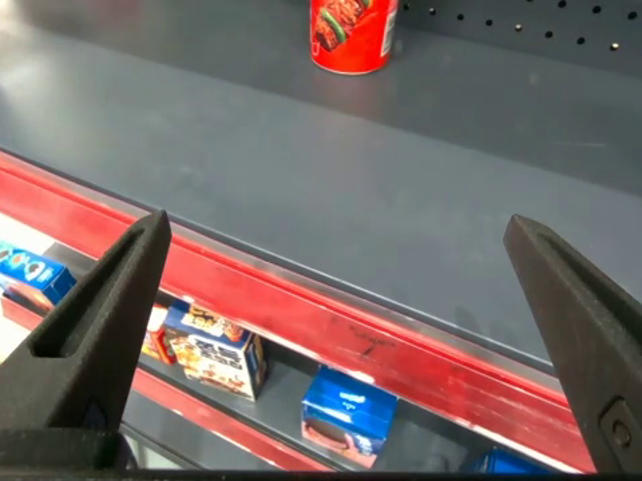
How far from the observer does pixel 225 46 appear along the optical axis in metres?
0.397

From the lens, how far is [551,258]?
10.4cm

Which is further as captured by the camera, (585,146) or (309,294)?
(585,146)

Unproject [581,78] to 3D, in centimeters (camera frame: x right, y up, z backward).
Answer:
(23.8, 14.9, -40.1)

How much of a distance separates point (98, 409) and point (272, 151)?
256 millimetres

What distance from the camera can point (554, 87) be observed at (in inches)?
15.35

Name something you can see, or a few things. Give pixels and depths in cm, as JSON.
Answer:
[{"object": "shelf", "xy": [419, 161], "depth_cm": 32.0}]

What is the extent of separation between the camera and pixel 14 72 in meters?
0.359

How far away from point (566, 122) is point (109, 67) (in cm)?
38.6

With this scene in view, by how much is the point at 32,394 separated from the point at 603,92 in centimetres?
46.6

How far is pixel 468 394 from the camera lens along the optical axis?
9.64 inches

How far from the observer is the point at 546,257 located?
0.344ft

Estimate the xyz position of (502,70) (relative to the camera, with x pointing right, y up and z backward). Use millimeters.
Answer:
(165, 156, -400)

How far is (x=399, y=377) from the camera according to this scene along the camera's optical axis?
0.258 meters

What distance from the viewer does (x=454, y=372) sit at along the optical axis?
0.242 metres

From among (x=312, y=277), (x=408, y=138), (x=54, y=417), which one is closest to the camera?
(x=54, y=417)

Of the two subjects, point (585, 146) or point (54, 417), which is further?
point (585, 146)

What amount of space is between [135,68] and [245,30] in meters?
0.111
